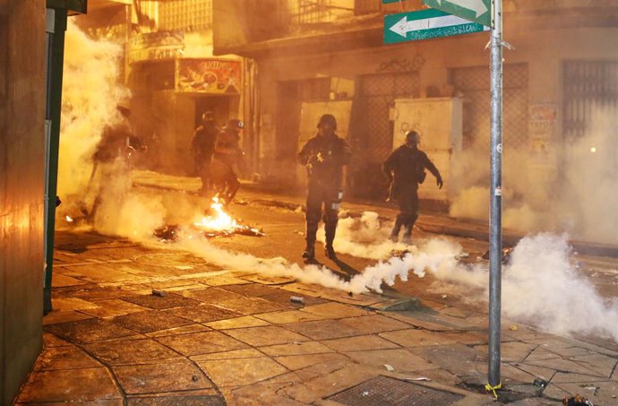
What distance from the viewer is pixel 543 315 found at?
257 inches

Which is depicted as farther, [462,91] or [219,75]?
[219,75]

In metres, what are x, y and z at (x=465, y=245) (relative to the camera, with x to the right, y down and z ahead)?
(2.70, 0.73, 11.66)

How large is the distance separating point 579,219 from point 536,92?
295cm

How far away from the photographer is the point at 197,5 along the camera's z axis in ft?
81.7

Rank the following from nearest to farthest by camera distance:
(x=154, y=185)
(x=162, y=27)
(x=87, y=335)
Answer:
(x=87, y=335) → (x=154, y=185) → (x=162, y=27)

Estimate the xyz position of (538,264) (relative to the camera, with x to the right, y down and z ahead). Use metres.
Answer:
(2.69, 0.72, 7.89)

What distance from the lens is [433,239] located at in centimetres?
1172

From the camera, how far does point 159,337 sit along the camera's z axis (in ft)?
17.3

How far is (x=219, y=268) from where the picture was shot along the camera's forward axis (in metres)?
8.35

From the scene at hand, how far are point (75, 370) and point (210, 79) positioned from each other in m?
19.0

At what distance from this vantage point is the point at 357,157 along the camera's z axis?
1806 cm

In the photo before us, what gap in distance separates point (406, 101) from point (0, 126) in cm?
1340

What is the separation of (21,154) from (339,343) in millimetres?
2823

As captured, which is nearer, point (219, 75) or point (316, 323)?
point (316, 323)

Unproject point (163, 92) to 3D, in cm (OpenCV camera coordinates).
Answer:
(-561, -424, 2597)

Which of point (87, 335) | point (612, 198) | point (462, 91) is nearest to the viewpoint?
point (87, 335)

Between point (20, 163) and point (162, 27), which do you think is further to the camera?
point (162, 27)

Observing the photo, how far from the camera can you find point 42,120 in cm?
435

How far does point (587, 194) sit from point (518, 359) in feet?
30.9

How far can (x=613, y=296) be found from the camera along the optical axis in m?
7.70

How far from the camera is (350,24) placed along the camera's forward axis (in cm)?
1786

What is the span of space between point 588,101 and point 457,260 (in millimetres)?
6593
